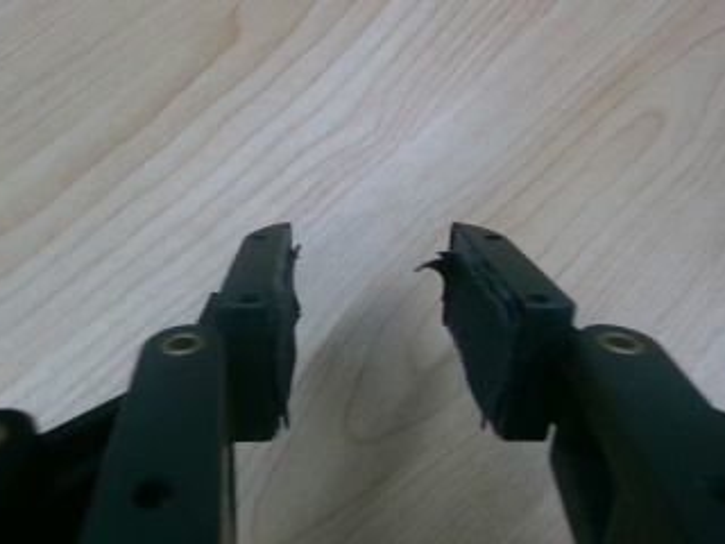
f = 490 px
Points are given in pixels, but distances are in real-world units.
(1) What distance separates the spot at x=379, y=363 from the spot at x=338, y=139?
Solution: 69 millimetres
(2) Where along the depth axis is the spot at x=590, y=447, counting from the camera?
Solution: 71 millimetres
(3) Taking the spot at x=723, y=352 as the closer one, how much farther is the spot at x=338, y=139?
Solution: 25 millimetres
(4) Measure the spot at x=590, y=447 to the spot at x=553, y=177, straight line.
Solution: 92 millimetres
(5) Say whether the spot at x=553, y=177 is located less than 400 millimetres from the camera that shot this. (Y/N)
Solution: Y
